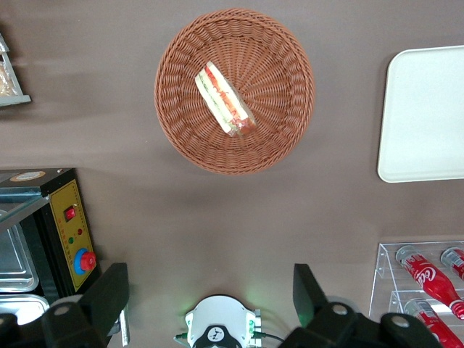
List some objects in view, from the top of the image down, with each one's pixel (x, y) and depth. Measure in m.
- brown wicker basket: [272, 73]; 0.537 m
- wrapped sandwich: [224, 102]; 0.472 m
- white rectangular tray: [422, 137]; 0.582 m
- red soda bottle: [429, 278]; 0.575 m
- clear plastic bin: [393, 286]; 0.714 m
- red soda bottle: [419, 308]; 0.620 m

